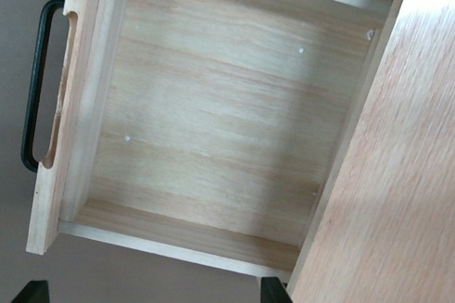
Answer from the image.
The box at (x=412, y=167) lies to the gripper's right.
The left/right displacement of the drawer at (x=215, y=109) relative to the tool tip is 5.3 centimetres right.
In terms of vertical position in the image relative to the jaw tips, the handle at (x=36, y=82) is further up.
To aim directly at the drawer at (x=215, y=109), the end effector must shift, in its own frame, up.
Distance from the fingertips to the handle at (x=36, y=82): 24.7 centimetres.
